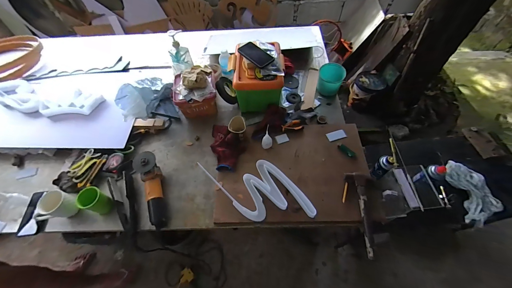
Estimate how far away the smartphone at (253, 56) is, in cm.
93.9
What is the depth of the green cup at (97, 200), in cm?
80.0
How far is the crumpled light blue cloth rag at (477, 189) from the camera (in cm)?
99.3
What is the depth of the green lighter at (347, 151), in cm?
91.0
